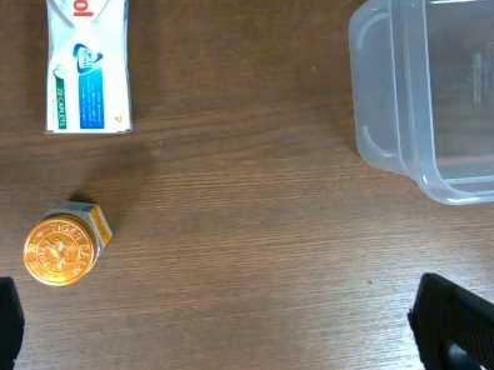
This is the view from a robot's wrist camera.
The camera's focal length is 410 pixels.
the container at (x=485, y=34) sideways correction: 7.6 inches to the right.
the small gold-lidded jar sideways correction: 3.3 inches to the left.
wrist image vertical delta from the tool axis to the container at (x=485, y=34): 0.9 inches up.
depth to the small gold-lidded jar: 8.8 inches.
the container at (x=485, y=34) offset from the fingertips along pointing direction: 9.1 inches.
